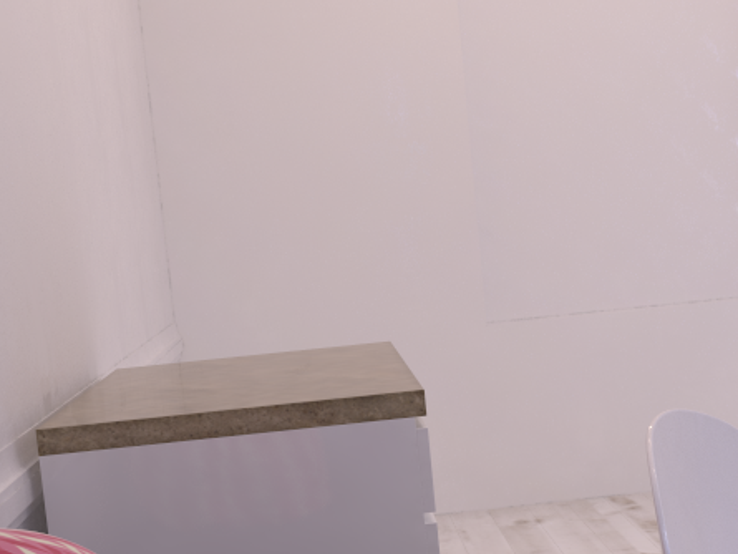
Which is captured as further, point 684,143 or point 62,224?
point 684,143

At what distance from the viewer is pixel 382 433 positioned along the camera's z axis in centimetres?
248

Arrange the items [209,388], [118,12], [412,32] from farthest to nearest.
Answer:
[412,32], [118,12], [209,388]

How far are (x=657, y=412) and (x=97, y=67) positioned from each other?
2.59 meters

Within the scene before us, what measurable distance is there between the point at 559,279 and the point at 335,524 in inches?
129

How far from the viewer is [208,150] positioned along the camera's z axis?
5441 mm

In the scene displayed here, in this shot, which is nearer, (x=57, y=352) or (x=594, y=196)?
(x=57, y=352)

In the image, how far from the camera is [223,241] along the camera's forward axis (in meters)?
5.45

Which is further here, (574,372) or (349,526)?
(574,372)

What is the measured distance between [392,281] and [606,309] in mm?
854

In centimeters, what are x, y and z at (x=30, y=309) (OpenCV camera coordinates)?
(-63, 6, 276)

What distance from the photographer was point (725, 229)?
5668mm

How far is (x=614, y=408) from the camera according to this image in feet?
18.2

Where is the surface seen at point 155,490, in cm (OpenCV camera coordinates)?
(-36, 36, 247)

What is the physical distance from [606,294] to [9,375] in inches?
138

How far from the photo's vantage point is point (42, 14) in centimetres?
327

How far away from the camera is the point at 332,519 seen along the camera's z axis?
249 centimetres

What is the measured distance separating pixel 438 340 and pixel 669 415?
3.54 meters

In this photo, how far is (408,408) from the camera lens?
248 cm

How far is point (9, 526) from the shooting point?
2.32 m

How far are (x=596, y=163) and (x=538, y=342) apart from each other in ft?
2.39

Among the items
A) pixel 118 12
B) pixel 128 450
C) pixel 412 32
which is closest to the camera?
pixel 128 450

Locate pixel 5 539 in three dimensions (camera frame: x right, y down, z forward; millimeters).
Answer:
(-342, 248, 1383)
